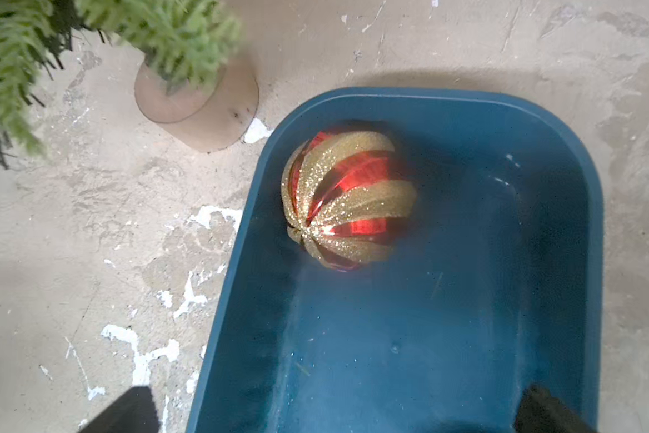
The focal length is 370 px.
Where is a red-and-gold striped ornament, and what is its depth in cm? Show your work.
Location: (348, 193)
Edge pixels: (283, 201), (415, 199)
Apparent size = sqrt((415 - 283)^2 + (201 - 199)^2) = 132 px
Physical size ≈ 6.9 cm
Depth = focal length * physical size / apparent size = 370 * 6.9 / 132 = 19.3 cm
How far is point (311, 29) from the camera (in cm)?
31.1
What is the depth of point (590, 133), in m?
0.226
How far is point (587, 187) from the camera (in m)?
0.158
